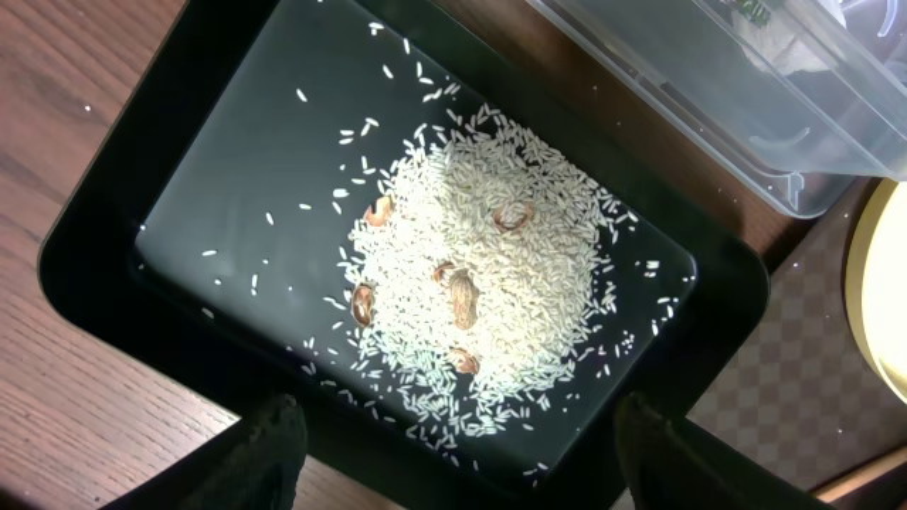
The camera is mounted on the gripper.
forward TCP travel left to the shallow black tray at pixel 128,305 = 10.6cm.
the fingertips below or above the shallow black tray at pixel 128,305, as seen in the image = Below.
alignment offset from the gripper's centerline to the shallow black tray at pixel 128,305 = 15.0cm to the left; 4.0cm down.
